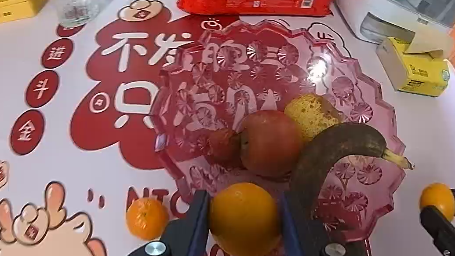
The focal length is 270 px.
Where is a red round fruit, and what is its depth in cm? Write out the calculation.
Position in the image: (270, 139)
Edges: (271, 110), (271, 177)
Size in pixels = 177 - 110 = 67 px
True size ≈ 6.5 cm
Depth = focal length * true size / size in pixels = 270 * 6.5 / 67 = 26.2 cm
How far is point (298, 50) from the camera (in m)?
0.343
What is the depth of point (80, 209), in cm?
23.6
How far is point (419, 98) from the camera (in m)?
0.437
